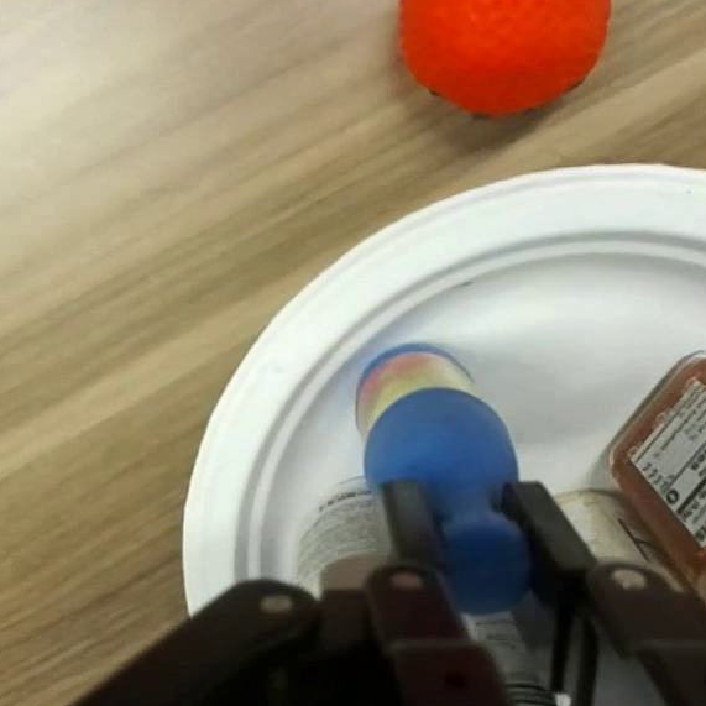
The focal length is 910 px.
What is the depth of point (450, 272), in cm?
22.5
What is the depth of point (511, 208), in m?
0.22
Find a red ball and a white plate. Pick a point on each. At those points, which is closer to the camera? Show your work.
Red ball: at (503, 25), depth ≈ 18.4 cm
White plate: at (575, 275), depth ≈ 23.4 cm
Depths: 18.4 < 23.4
Closer to the camera: red ball
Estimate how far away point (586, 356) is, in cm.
24.5
